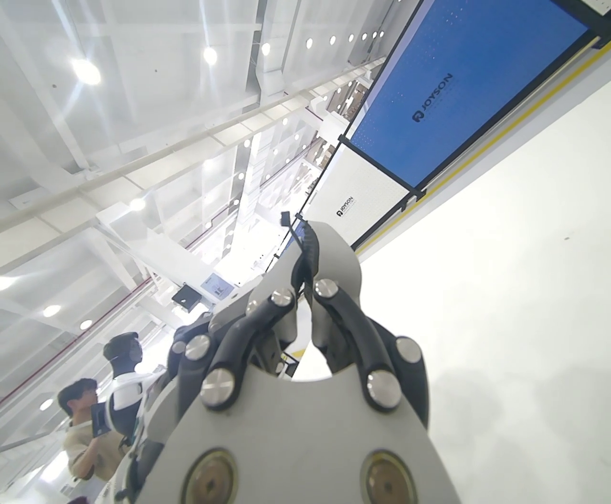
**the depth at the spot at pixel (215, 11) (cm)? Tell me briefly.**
The depth of the spot at pixel (215, 11) is 492.4 cm.

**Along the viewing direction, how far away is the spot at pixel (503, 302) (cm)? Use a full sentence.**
The camera is separated from the spot at pixel (503, 302) by 20.4 cm.

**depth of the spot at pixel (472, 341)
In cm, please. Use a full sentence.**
The spot at pixel (472, 341) lies at roughly 20.7 cm from the camera.

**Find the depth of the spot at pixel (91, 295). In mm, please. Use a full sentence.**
In camera coordinates, the spot at pixel (91, 295) has a depth of 6619 mm.

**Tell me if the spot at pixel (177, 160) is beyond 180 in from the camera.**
Yep.

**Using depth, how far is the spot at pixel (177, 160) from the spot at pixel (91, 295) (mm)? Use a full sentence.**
The segment joining the spot at pixel (177, 160) and the spot at pixel (91, 295) has a length of 5073 mm.

